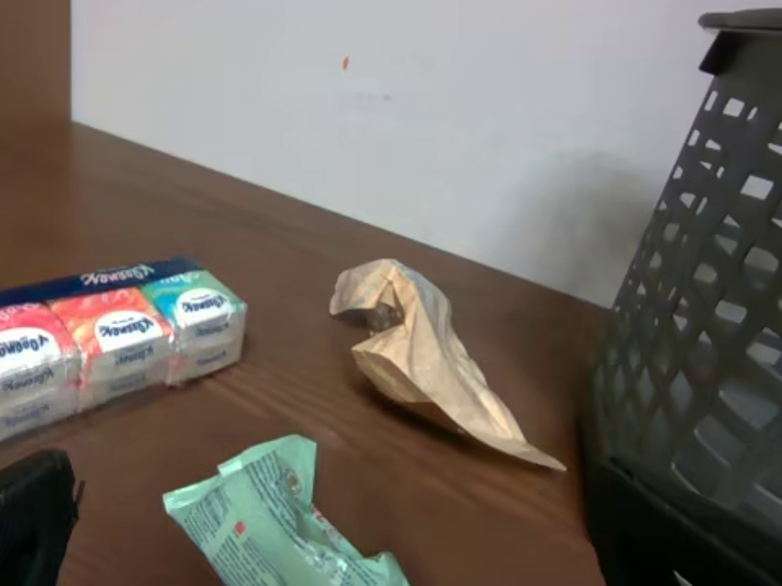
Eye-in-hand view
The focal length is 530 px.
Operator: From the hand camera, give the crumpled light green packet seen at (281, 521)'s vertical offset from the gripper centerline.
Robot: 11.6 cm down.
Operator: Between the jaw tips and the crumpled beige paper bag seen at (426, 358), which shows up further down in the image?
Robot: In the image, the jaw tips appear further down.
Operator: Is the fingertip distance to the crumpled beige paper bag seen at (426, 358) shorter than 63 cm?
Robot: yes
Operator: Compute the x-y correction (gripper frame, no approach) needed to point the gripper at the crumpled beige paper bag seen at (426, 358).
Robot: Shift 6.4 cm right and 12.2 cm down.
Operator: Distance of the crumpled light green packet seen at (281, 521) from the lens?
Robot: Close to 22.8 cm.
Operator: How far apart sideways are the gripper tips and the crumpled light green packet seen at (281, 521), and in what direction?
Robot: Around 2.1 cm left.
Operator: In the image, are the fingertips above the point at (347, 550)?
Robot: Yes.
